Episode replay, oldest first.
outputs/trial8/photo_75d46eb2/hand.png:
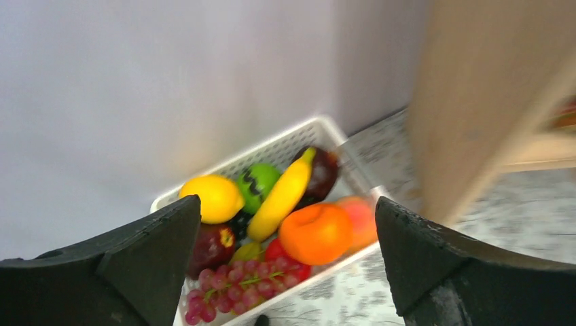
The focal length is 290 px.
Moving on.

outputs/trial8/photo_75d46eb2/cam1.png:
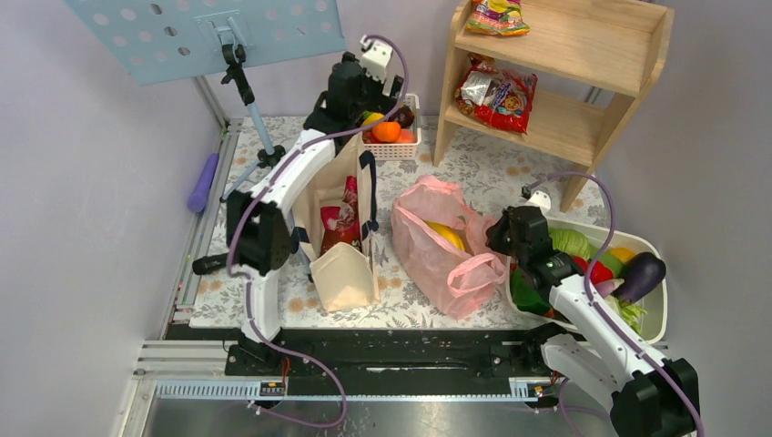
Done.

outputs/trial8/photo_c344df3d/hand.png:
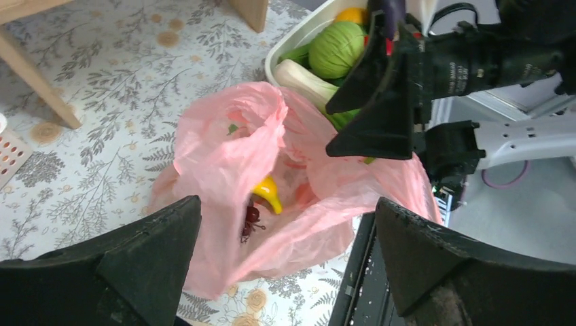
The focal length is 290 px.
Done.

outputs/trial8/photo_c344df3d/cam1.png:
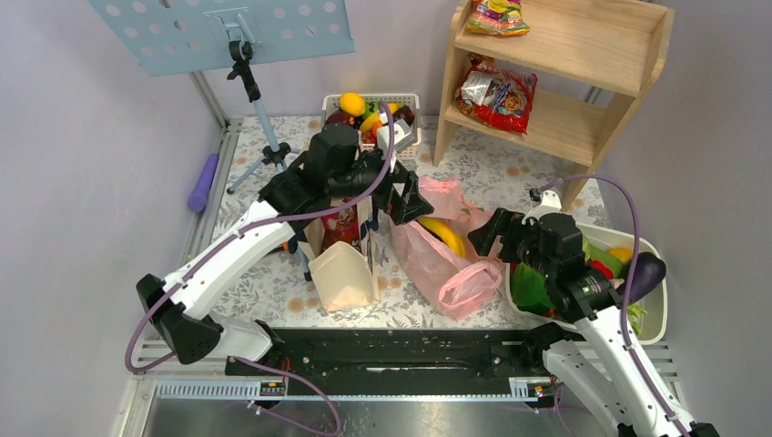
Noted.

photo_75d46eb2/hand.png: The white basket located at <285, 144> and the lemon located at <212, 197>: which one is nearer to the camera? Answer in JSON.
{"answer": "lemon"}

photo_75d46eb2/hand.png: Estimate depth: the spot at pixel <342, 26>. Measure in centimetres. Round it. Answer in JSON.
{"answer_cm": 34}

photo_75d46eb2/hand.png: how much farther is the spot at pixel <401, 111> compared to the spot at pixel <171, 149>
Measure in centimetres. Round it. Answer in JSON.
{"answer_cm": 16}

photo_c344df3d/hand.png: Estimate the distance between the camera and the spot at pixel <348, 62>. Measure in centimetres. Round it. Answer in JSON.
{"answer_cm": 48}

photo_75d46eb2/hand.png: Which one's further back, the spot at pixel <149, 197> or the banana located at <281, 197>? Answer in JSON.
{"answer": "spot at pixel <149, 197>"}

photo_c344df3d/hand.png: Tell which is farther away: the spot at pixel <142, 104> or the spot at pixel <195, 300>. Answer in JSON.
{"answer": "spot at pixel <142, 104>"}

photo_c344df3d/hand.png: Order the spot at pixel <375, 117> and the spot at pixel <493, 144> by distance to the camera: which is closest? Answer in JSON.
{"answer": "spot at pixel <375, 117>"}

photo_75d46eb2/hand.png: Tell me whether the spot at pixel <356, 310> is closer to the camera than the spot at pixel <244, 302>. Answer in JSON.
{"answer": false}

